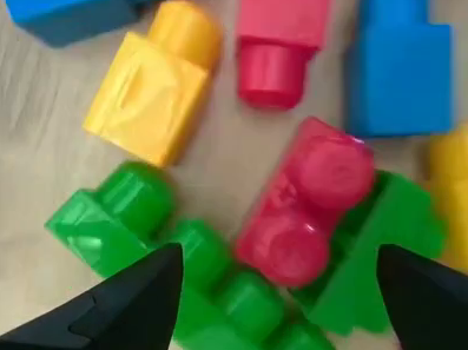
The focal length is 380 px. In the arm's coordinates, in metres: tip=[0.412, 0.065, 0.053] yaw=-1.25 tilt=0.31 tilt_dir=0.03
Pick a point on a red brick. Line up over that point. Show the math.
Red brick: pixel (301, 215)
Going straight down, the gripper lands at: (268, 253)
Error right in the picture: about 0.011 m
Error up in the picture: about 0.012 m
Picture right, in the arm's axes = (cos(yaw), sin(yaw)) = (cos(-1.25), sin(-1.25)) = (0.315, -0.949)
Picture up, in the arm's axes = (-sin(yaw), cos(yaw)) = (0.949, 0.315)
Move = error right * picture right + error up * picture up = 0.011 * (0.315, -0.949) + 0.012 * (0.949, 0.315) = (0.015, -0.007) m
Target = tip + move = (0.412, 0.065) + (0.015, -0.007) = (0.427, 0.058) m
Distance to move = sqrt(0.015^2 + (-0.007)^2) = 0.017 m
Lined up to begin with (within 0.02 m)? 0.017 < 0.02, so yes
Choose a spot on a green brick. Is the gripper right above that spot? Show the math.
Green brick: pixel (217, 284)
Going straight down, the gripper lands at: (268, 253)
Error right in the picture: about -0.018 m
Error up in the picture: about -0.015 m
Picture right, in the arm's axes = (cos(yaw), sin(yaw)) = (cos(-1.25), sin(-1.25)) = (0.315, -0.949)
Picture up, in the arm's axes = (-sin(yaw), cos(yaw)) = (0.949, 0.315)
Move = error right * picture right + error up * picture up = -0.018 * (0.315, -0.949) + (-0.015) * (0.949, 0.315) = (-0.020, 0.012) m
Target = tip + move = (0.412, 0.065) + (-0.020, 0.012) = (0.392, 0.077) m
Distance to move = sqrt((-0.020)^2 + 0.012^2) = 0.023 m
Lined up (within 0.02 m)? 0.023 >= 0.02, so no
